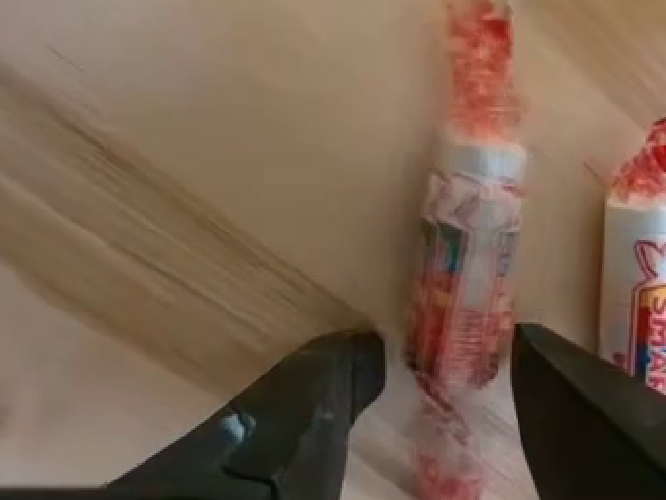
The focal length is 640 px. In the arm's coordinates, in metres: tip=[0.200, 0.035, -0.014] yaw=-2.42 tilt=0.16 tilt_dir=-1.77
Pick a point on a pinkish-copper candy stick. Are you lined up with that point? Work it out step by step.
Pinkish-copper candy stick: pixel (461, 274)
Spot straight below the gripper: (447, 358)
Gap right in the picture ≈ 0.000 m
Gap up in the picture ≈ 0.018 m
Picture right, in the arm's axes = (cos(yaw), sin(yaw)) = (cos(-2.42), sin(-2.42)) = (-0.751, -0.661)
Picture up, in the arm's axes = (-sin(yaw), cos(yaw)) = (0.661, -0.751)
Move = gap right * picture right + gap up * picture up = 0.000 * (-0.751, -0.661) + 0.018 * (0.661, -0.751) = (0.012, -0.014) m
New position = tip + move = (0.200, 0.035) + (0.012, -0.014) = (0.212, 0.021) m
Distance to move = sqrt(0.012^2 + (-0.014)^2) = 0.018 m
Lined up (within 0.02 m)? 0.018 < 0.02, so yes
